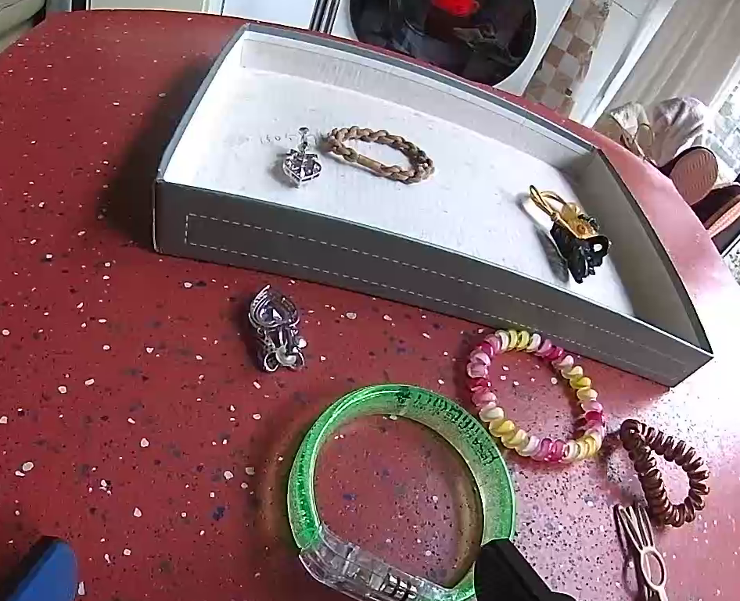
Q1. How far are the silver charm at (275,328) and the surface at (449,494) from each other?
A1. That's roughly 0.082 m.

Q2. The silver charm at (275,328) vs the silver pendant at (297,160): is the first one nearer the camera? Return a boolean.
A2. true

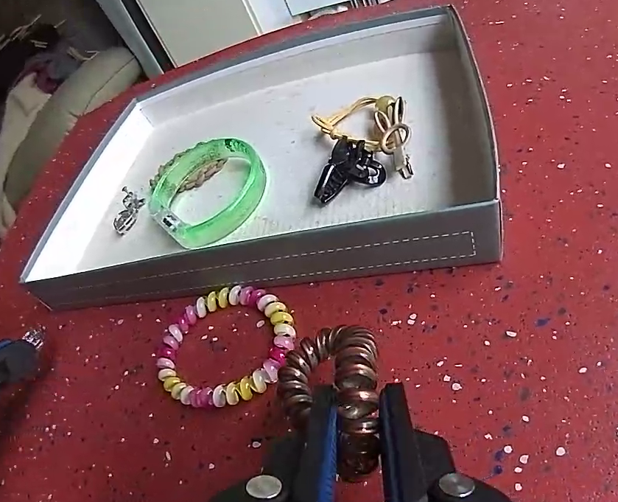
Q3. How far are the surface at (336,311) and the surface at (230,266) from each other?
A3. That's roughly 0.053 m.

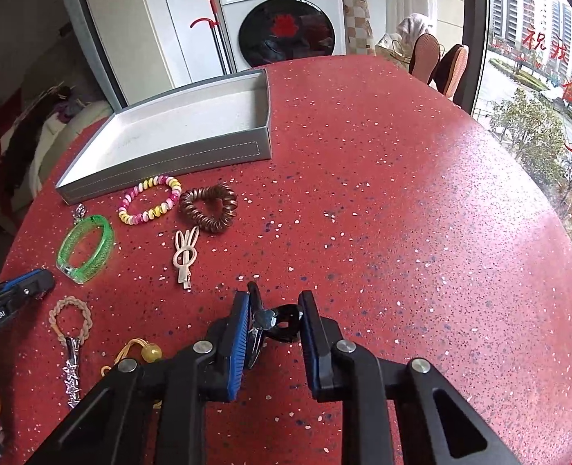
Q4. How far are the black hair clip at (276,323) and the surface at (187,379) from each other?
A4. That's roughly 0.063 m.

